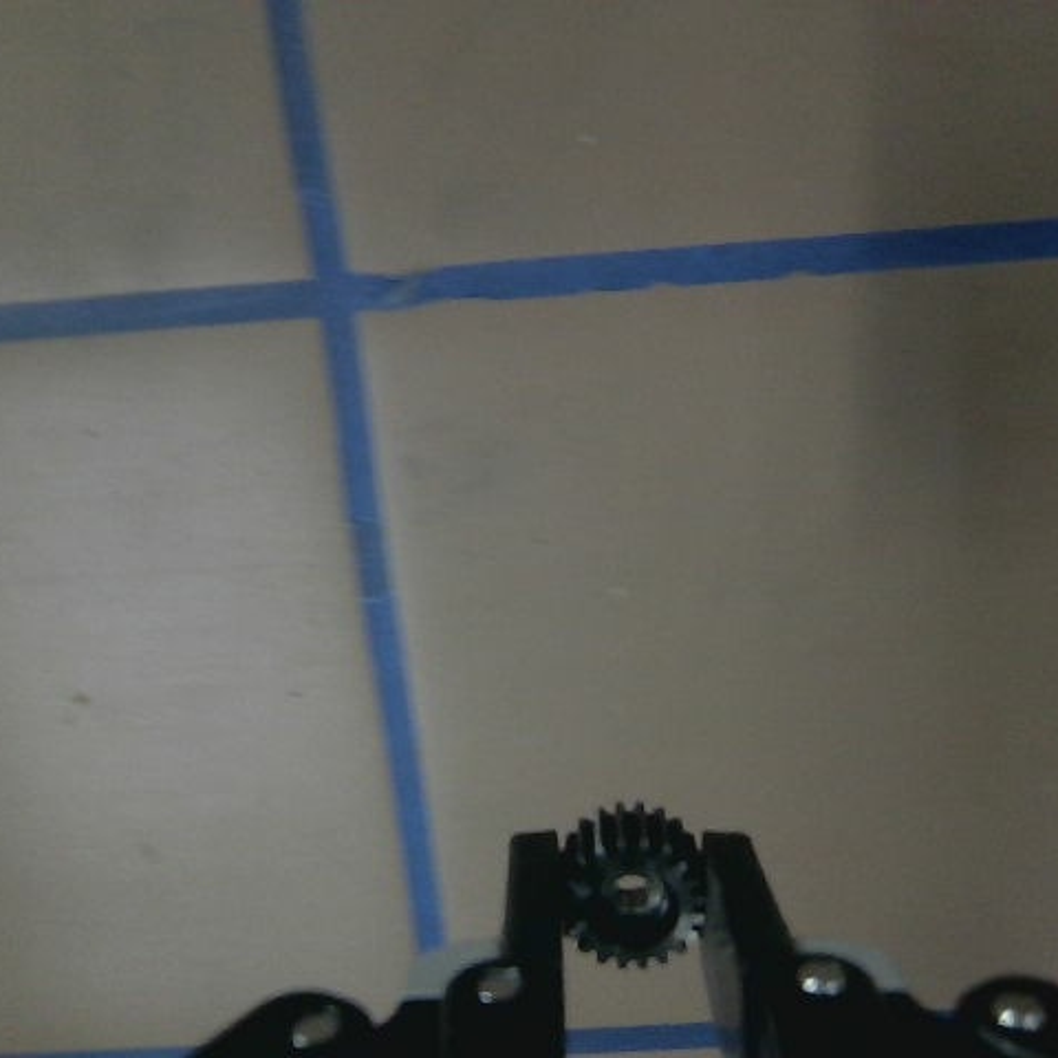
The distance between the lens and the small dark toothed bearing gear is fourteen centimetres.
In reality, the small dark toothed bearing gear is two centimetres wide.
